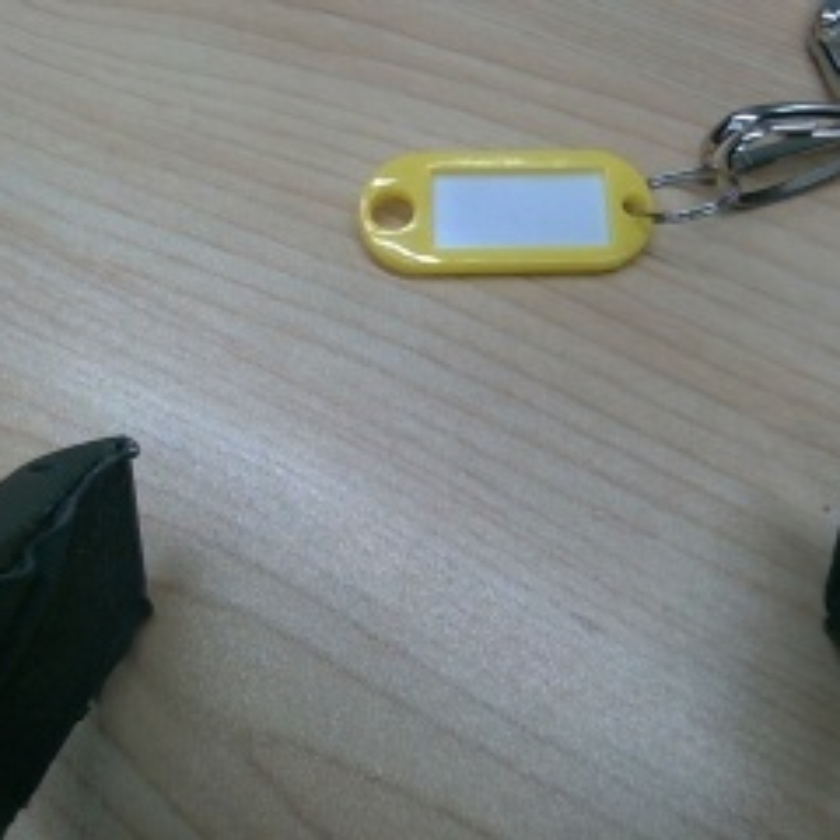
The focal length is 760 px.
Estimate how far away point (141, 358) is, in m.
0.116
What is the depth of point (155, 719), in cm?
9.3
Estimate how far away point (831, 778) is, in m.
0.088
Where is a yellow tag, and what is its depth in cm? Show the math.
Pixel: (505, 211)
Endpoints: (362, 213), (649, 213)
Apparent span = 649 - 362 = 287 px
Physical span ~ 4.7 cm
Distance from the camera = focal length * physical span / apparent span = 760 * 4.7 / 287 = 12.4 cm
